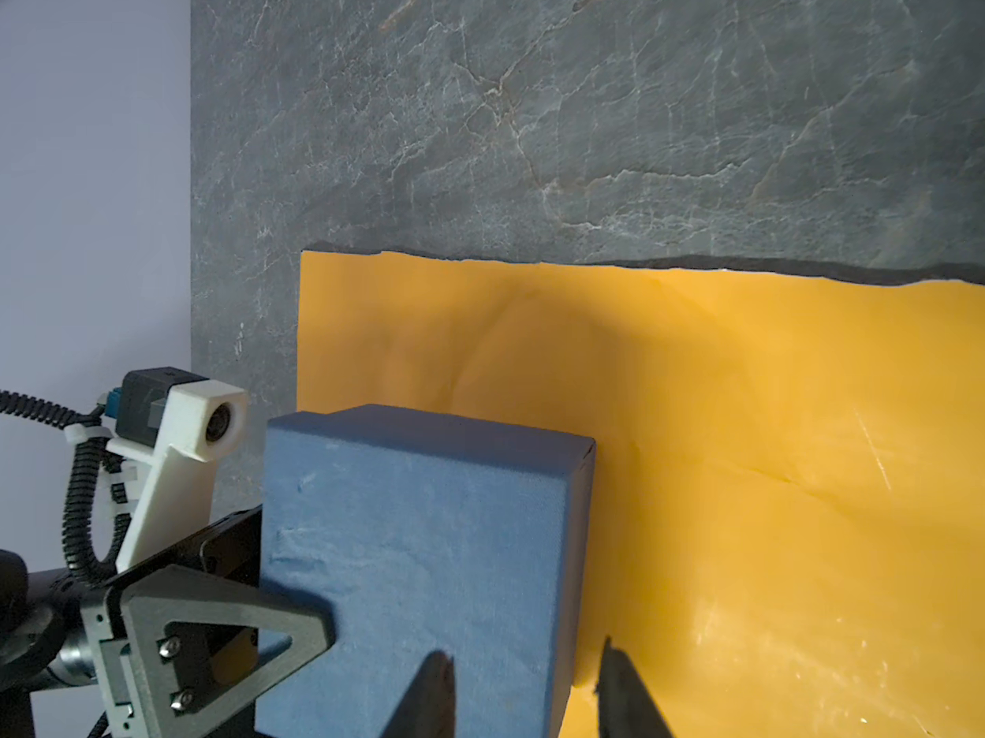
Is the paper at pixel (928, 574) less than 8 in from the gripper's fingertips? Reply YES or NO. YES
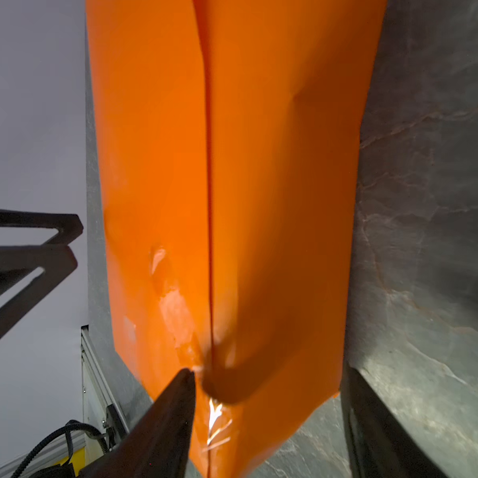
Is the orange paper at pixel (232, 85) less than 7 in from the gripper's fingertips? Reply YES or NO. YES
